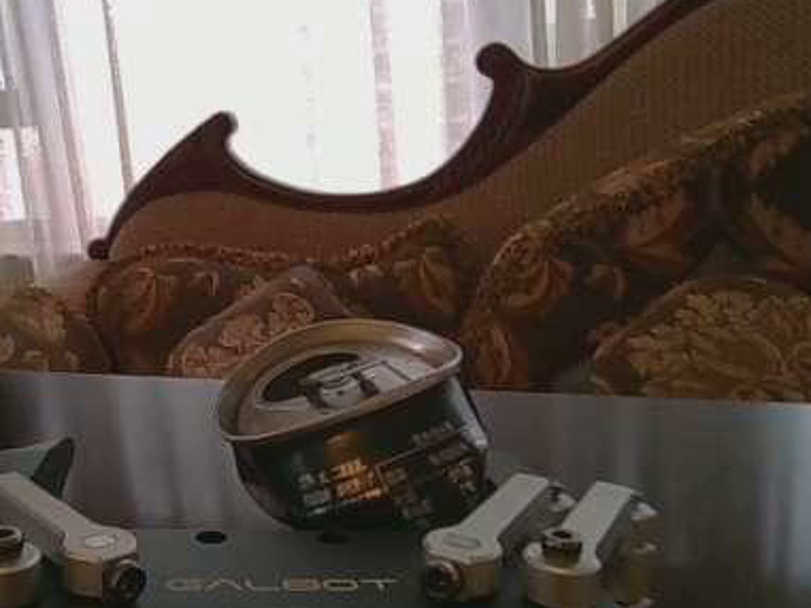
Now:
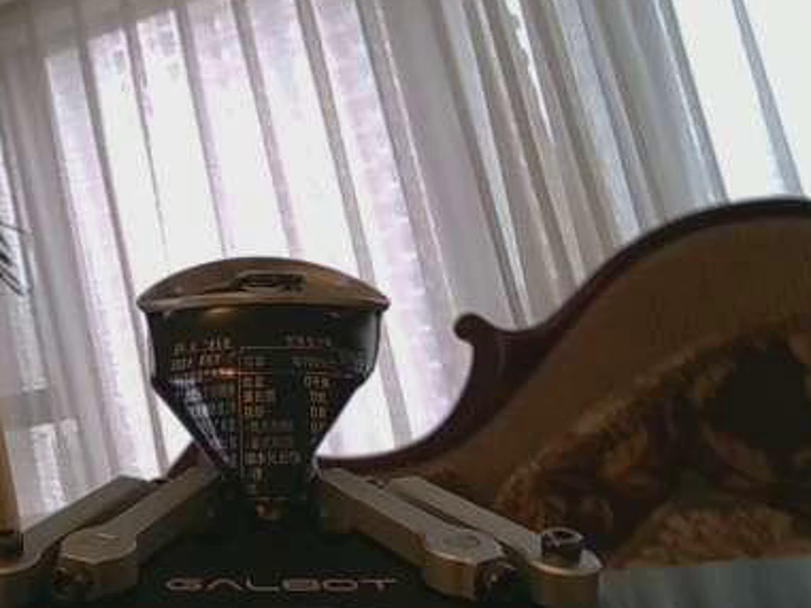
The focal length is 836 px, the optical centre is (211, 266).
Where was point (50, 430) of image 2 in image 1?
[8, 136]
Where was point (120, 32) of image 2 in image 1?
out of view
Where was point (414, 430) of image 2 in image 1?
[405, 162]
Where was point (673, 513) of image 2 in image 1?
[697, 291]
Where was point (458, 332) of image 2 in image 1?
[479, 64]
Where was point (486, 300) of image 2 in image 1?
[508, 34]
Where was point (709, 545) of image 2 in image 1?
[733, 330]
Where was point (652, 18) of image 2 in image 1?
out of view
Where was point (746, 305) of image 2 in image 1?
out of view
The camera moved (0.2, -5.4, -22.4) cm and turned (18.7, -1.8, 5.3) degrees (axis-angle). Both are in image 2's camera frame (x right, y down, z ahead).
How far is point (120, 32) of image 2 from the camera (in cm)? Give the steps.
Same point in image 1: out of view, so can't triangulate
Depth ≈ 275.9 cm
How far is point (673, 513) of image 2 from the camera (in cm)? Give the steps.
Same point in image 1: (697, 291)
Lens distortion: small
Corrected for the turn = (697, 291) rotated by (-18.7, 1.8, -5.3) degrees = (776, 528)
Disparity in x = 776 - 673 = 103 px
Pixels from centre = 776 - 211 = 565 px
Depth = (focal length * move right - pixels from centre * move ahead) / disparity = (836 * 0.2 - 565 * (-22.4)) / 103 = (167.2 - (-12656)) / 103 = 12823.2 / 103 = 124.5 cm
